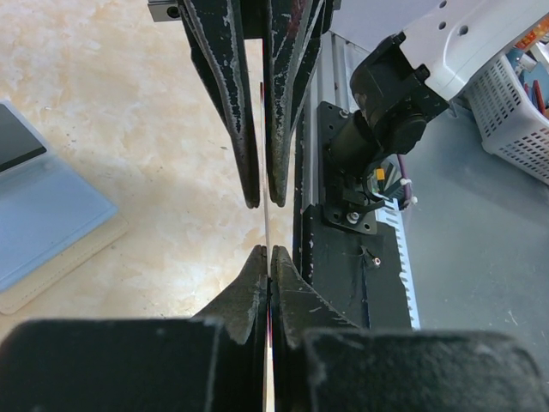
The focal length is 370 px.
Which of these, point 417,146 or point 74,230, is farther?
point 417,146

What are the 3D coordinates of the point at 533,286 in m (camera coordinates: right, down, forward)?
(0.359, 0.111, 0.512)

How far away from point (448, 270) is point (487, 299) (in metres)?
0.06

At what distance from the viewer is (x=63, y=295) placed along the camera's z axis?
0.25m

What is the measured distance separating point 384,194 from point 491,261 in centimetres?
17.5

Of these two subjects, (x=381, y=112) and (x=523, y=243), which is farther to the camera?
(x=523, y=243)

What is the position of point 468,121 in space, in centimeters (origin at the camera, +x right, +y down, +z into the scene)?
(37.0, -16.1, 70.7)

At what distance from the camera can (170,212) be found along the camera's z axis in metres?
0.32

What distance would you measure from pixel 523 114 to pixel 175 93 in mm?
537

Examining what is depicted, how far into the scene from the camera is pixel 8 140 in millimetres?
274

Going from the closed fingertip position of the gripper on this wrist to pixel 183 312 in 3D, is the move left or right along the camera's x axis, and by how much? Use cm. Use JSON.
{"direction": "left", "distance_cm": 6.8}

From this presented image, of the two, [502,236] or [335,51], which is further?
[335,51]

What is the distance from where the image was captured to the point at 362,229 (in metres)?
0.41

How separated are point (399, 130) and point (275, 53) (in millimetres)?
269

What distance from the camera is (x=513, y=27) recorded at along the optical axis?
29.8cm

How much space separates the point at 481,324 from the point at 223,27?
0.44 m

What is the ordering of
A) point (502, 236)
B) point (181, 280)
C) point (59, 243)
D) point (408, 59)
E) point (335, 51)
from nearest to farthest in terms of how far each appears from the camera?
1. point (59, 243)
2. point (181, 280)
3. point (408, 59)
4. point (502, 236)
5. point (335, 51)

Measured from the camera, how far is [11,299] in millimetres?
231

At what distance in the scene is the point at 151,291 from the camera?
0.28 metres

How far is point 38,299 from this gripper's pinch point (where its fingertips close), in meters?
0.19

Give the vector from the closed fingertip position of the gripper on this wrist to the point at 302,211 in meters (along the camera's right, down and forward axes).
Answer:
(0.031, -0.013, 0.246)

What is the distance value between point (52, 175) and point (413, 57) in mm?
321

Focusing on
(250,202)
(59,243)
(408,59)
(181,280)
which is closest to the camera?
(250,202)

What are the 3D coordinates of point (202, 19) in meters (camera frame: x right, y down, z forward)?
(-0.021, -0.055, 0.108)

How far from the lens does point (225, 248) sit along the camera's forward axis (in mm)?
328

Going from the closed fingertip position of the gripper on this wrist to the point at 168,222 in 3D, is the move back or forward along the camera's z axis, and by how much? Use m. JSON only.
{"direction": "forward", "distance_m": 0.166}

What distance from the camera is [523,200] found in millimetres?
639
